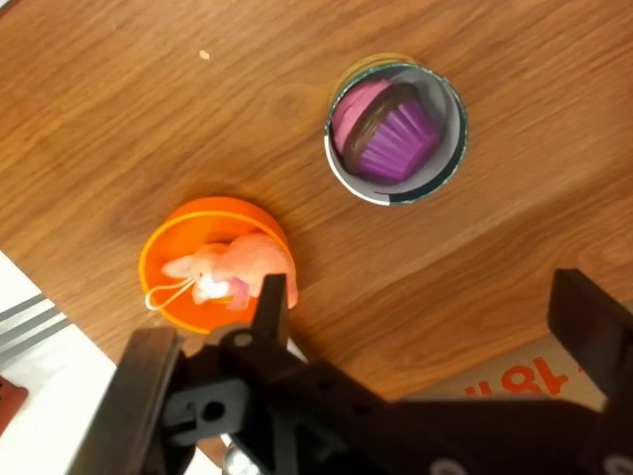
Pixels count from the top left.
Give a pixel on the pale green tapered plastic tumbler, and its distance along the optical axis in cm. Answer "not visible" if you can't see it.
not visible
how far away is point (x=195, y=324) from point (x=206, y=408)
Reply in plain English.
The distance separating point (x=206, y=408) and point (x=195, y=324) is roughly 20.3 centimeters.
Locate the plush and estimate the distance from the camera (cm). Answer "not visible" if you can't see it.
(x=256, y=260), 26.0 centimeters
Please tell me the depth of the cupcake as seen from the camera. Reply in plain English. Answer "not visible" if you can't see it.
The camera sees the cupcake at a depth of 22.0 centimeters.
Compute the depth of point (x=251, y=415) in camera coordinates. Reply in plain English.
The camera sees point (x=251, y=415) at a depth of 10.9 centimeters.
